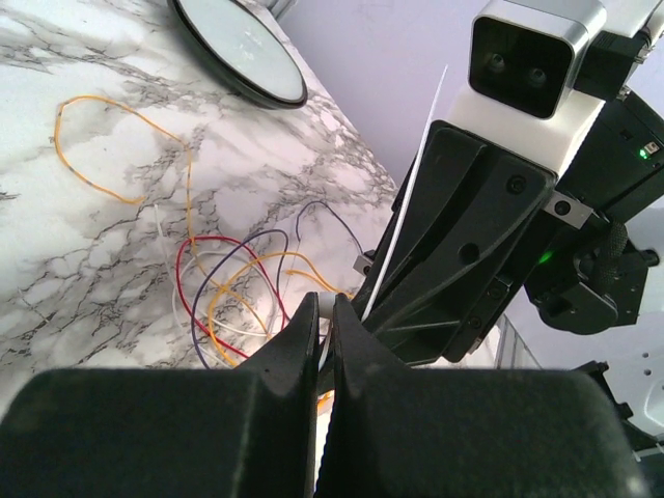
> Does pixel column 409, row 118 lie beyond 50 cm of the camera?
yes
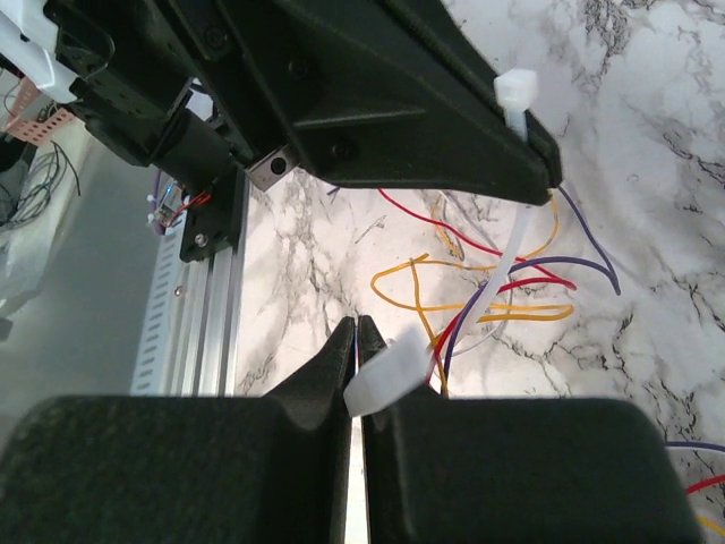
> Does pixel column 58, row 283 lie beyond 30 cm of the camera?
yes
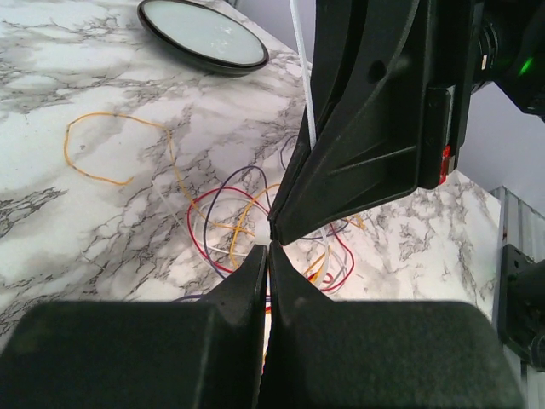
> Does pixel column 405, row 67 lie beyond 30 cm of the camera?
no
